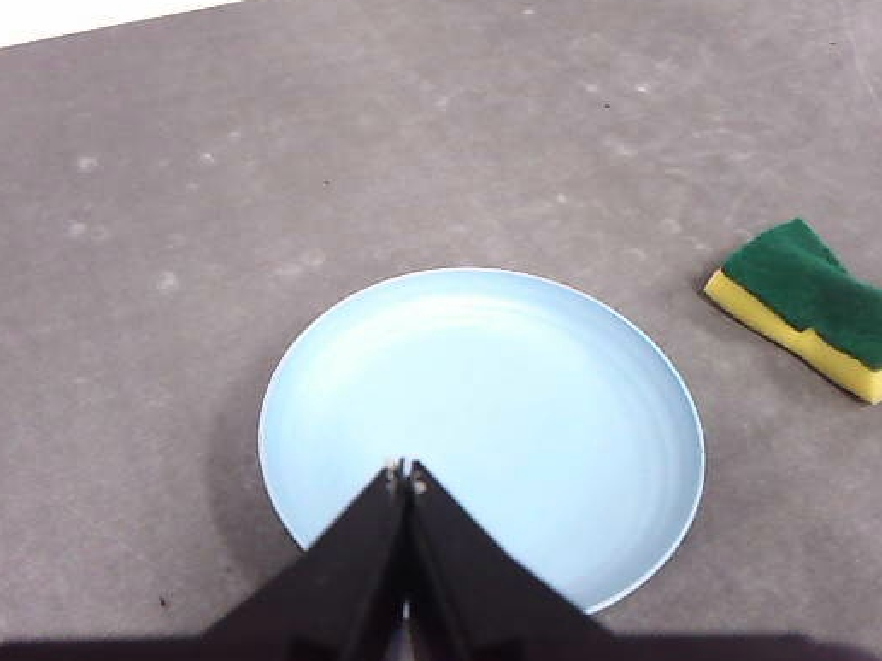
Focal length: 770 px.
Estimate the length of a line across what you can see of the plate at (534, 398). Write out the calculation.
Actual size ≈ 20.1 cm
Edge pixels: (272, 377), (703, 476)
Size in pixels = √((703 - 272)² + (476 - 377)²) = 442 px
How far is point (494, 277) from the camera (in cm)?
42.5
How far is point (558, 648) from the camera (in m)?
0.06
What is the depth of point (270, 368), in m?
0.41
